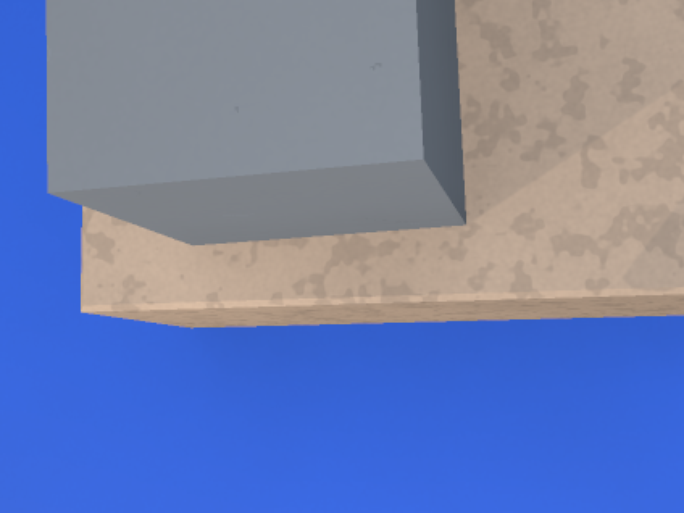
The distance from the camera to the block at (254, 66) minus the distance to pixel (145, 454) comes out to -3.1 inches.
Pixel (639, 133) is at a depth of 4.5 inches.
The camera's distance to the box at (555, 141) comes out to 4.6 inches.
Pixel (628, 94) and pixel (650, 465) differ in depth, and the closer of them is pixel (628, 94).
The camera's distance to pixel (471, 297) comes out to 4.6 inches.
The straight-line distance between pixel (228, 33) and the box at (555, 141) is 1.8 inches.
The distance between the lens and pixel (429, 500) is 6.0 inches.
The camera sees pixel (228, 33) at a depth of 3.5 inches.
